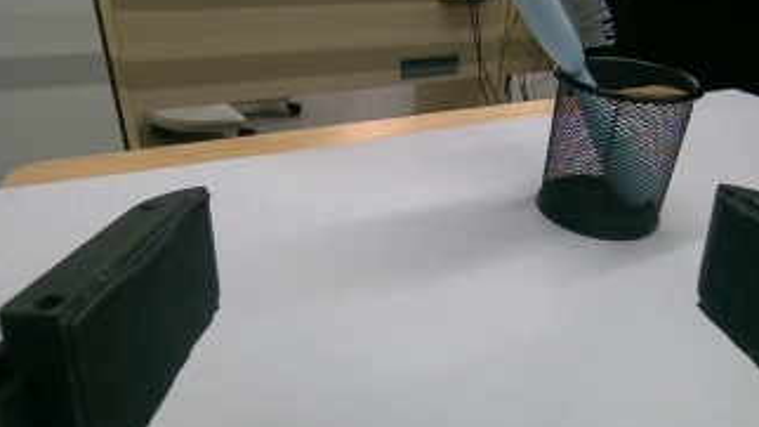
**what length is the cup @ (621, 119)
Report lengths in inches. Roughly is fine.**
5

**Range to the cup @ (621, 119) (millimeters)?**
294

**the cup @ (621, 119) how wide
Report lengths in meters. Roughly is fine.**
0.08

